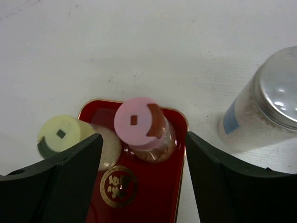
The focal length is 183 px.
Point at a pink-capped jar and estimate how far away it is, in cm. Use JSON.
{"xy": [137, 122], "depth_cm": 16.7}
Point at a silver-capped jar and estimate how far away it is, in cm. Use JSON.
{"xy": [265, 109], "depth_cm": 12.2}
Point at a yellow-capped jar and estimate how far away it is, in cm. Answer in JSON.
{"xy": [60, 134], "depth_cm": 17.5}
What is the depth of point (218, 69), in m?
0.29
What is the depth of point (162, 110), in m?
0.27
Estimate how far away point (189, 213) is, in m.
0.23
